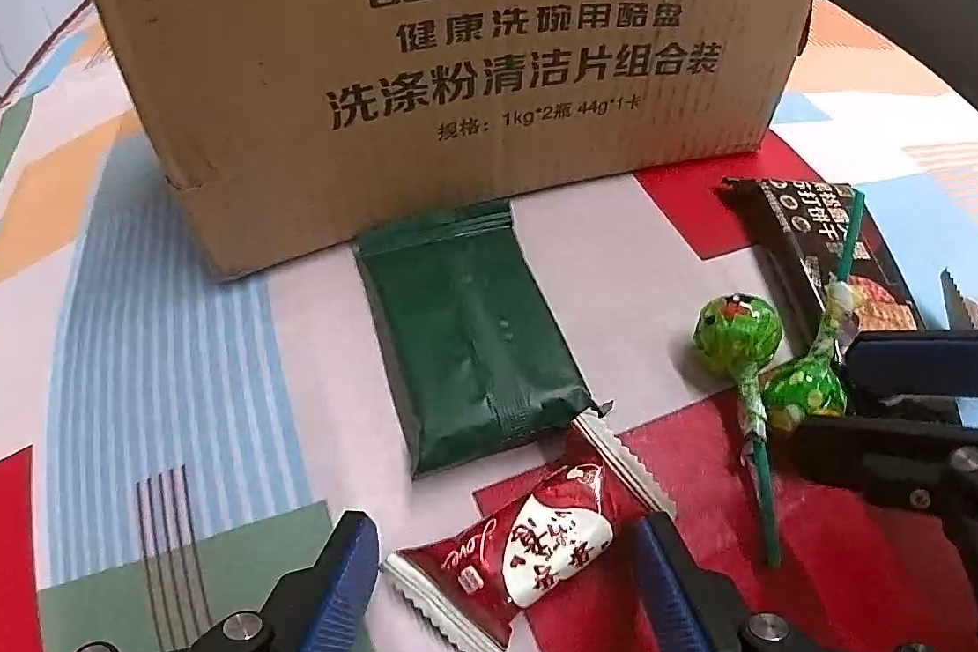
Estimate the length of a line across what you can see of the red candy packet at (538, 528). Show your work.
True size ~ 6.1 cm
Opposite edges: (428, 621), (630, 451)
Apparent size = sqrt((630 - 428)**2 + (621 - 451)**2) = 264 px
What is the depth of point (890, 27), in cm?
39.0
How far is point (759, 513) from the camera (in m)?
0.130
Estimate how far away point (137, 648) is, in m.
0.109
